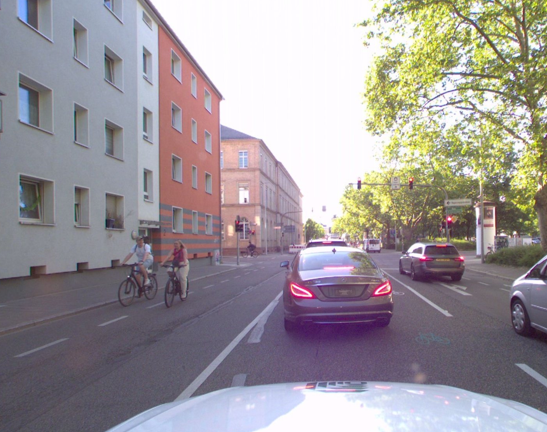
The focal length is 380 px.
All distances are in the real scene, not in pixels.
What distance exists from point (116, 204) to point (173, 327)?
33.4 ft

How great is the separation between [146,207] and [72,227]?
4982mm

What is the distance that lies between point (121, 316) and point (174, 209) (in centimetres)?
1320

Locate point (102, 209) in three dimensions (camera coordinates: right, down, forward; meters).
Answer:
(-6.07, -0.19, 14.90)

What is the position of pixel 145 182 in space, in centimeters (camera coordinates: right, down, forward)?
(-574, -149, 1885)

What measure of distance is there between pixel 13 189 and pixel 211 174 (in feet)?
53.2

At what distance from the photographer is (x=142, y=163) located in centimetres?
1812

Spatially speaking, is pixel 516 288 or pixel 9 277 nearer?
pixel 516 288

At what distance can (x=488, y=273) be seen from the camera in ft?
51.0

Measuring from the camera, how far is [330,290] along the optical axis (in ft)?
18.6

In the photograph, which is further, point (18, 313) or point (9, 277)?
point (9, 277)

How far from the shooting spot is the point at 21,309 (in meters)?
10.0

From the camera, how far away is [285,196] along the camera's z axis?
66.3m

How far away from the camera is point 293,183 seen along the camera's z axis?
7713 centimetres

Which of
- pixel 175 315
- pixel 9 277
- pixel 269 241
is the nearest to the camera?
pixel 175 315

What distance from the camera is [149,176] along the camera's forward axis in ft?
62.3

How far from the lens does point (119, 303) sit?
1117 cm

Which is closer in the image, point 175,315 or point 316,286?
point 316,286

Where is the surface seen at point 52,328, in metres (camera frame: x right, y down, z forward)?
(-4.27, 2.22, 8.12)

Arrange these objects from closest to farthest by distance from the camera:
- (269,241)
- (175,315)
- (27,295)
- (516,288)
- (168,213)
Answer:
1. (516,288)
2. (175,315)
3. (27,295)
4. (168,213)
5. (269,241)

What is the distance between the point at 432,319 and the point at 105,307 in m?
8.33

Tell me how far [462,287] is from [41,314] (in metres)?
11.4

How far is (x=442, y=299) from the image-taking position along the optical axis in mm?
8972
